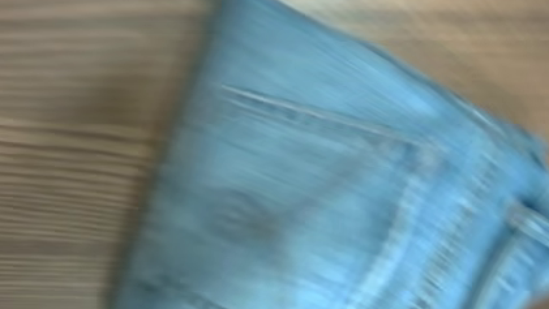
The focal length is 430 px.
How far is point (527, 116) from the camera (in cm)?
29.4
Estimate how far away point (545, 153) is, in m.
0.306
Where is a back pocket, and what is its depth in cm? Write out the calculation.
Position in the image: (292, 183)
Edge pixels: (159, 176), (395, 264)
Size in the image = sqrt((395 - 159)^2 + (264 - 176)^2) = 252 px
Physical size ≈ 14.3 cm
Distance from the camera = focal length * physical size / size in the image = 430 * 14.3 / 252 = 24.4 cm
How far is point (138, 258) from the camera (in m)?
0.234
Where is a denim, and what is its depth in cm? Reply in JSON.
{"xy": [364, 224], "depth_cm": 24.0}
